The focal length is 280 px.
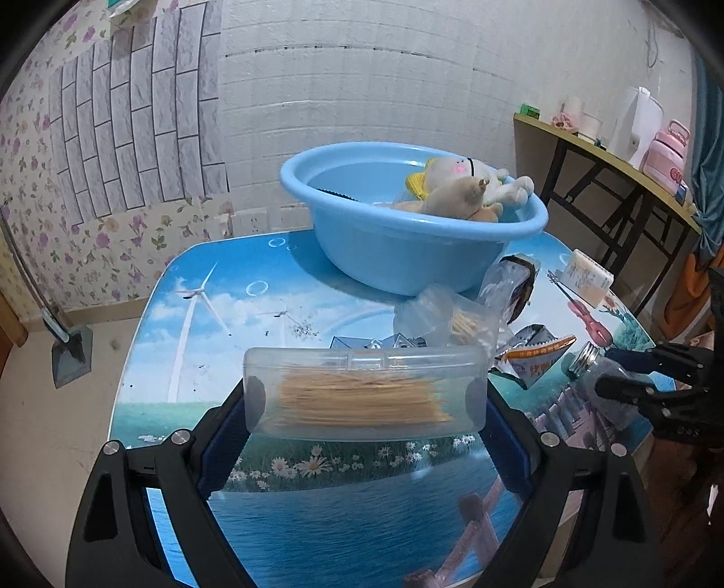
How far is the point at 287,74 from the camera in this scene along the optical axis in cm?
50.0

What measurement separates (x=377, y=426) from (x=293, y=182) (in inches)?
6.91

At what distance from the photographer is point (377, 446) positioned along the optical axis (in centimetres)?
14.8

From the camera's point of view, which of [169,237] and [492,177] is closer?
[492,177]

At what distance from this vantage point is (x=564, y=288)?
0.282 m

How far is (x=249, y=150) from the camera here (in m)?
0.623

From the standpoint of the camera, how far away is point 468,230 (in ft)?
0.493

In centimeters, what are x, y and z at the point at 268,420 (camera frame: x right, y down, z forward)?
(-3.2, 4.0, 8.3)

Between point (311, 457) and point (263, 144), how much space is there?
2.437ft

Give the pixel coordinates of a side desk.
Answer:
(607,158)

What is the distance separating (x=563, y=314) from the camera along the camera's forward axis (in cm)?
24.5

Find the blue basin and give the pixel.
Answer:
(407, 235)

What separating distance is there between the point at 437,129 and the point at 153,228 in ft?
3.064

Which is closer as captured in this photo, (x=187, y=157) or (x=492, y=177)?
(x=492, y=177)

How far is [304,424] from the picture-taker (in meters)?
0.084

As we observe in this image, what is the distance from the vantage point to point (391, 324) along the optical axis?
8.73 inches

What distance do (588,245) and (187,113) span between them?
1.936m

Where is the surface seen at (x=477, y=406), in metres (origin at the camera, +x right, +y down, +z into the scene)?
(0.039, 0.036, 0.085)

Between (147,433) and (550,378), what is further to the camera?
(550,378)
